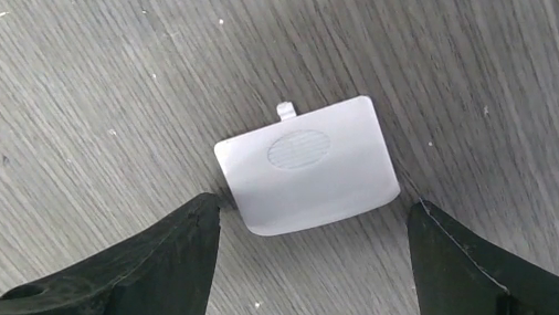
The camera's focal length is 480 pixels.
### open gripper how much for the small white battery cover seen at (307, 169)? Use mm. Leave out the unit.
50

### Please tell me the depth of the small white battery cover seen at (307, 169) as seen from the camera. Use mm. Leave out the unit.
147

